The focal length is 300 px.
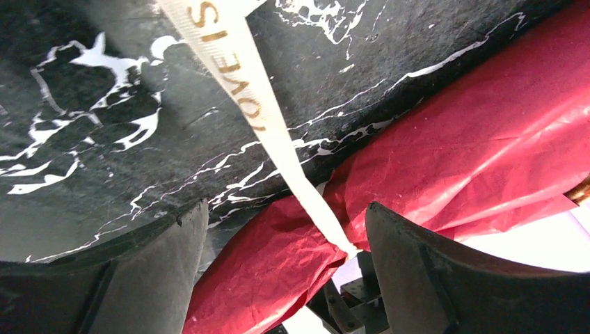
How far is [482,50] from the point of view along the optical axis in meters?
0.177

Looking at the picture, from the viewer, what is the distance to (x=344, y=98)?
16.8cm

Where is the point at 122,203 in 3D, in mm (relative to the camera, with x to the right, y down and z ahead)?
(-99, 20, 176)

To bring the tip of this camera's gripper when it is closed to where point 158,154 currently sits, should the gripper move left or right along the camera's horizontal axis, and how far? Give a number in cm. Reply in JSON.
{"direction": "left", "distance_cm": 6.4}

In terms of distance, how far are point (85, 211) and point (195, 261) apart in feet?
0.275

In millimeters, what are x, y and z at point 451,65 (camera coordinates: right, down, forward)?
(97, -63, 179)

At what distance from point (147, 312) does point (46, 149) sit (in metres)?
0.083

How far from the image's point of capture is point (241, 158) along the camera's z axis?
0.182 m

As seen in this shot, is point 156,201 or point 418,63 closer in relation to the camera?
point 418,63

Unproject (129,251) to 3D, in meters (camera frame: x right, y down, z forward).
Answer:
(-0.044, 0.023, 0.082)

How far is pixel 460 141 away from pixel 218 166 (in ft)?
0.467

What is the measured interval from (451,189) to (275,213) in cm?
12.8

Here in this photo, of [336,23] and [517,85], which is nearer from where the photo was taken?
[336,23]

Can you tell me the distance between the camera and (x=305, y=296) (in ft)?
0.795

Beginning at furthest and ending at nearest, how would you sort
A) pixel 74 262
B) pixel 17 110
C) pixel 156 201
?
1. pixel 156 201
2. pixel 17 110
3. pixel 74 262

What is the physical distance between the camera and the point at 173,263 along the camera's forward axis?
10.8 cm

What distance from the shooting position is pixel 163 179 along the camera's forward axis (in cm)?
17.1

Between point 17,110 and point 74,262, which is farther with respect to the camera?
point 17,110

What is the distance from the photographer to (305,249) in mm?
231

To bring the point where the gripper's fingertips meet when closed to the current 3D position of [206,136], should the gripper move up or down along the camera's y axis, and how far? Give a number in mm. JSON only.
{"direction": "up", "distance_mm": 35}

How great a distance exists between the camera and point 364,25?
12.7 cm

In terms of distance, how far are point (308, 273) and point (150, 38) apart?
0.190 meters

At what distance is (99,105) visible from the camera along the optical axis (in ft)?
0.370

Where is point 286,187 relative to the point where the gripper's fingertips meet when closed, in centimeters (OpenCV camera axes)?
(0.0, -0.3, 9.4)

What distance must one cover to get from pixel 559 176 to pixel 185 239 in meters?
0.213

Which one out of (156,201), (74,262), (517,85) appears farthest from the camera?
(156,201)

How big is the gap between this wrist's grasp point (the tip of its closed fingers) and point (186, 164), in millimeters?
61
